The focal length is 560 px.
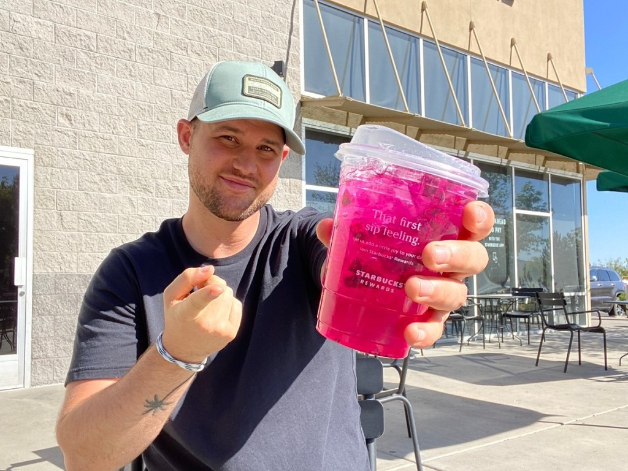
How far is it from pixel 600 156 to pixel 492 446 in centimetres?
230

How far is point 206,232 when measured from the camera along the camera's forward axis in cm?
157

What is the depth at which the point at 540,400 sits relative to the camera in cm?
530

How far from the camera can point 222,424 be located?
1.37 metres

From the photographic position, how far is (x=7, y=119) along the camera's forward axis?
5.73 meters

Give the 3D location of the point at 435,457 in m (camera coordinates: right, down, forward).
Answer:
(0.82, 1.49, 3.73)

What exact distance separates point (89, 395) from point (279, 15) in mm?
7478

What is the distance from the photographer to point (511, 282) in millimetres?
10742

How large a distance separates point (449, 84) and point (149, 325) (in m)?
9.28

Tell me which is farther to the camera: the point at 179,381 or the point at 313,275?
the point at 313,275

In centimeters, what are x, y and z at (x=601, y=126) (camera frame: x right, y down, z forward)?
(185, -70, 358)

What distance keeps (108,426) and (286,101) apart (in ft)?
2.96

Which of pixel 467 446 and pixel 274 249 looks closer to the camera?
pixel 274 249

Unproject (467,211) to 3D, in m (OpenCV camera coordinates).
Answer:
(0.28, -0.04, 1.00)

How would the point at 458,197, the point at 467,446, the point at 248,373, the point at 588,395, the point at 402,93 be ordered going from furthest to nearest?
the point at 402,93 > the point at 588,395 > the point at 467,446 > the point at 248,373 > the point at 458,197

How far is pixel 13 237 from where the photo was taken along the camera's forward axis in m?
5.74

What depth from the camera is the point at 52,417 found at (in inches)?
181

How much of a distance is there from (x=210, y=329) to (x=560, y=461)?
11.6 feet

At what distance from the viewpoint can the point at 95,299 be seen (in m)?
1.40

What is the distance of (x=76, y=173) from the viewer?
6086 millimetres

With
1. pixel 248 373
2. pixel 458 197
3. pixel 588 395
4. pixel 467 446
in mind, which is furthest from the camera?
pixel 588 395

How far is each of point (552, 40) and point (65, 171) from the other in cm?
1067

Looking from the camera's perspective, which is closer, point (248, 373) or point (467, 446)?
point (248, 373)
